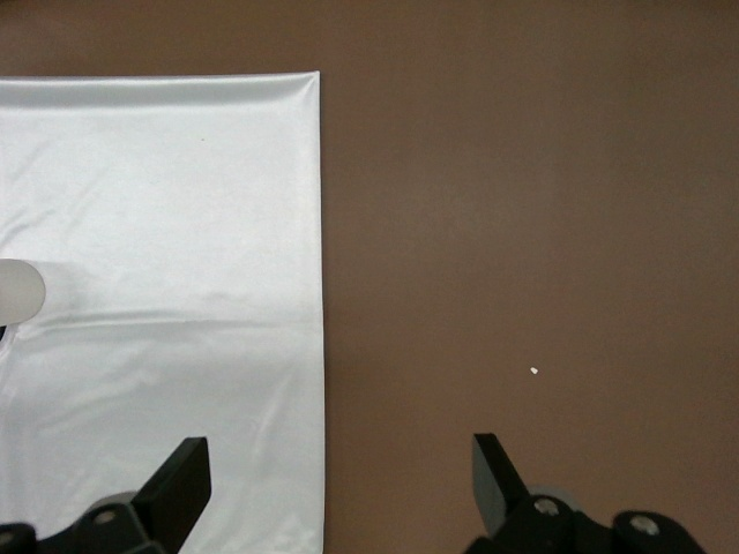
* **estimated depth of pixel column 554, row 95 (centimetres):** 60
* **range pixel column 680, row 20 to pixel column 475, row 187 (centimetres):** 35
* **pixel column 475, row 187 z distance from camera (centimetres):** 60
* **est. distance pixel column 360, row 196 to pixel column 589, row 164 (centimetres):** 31
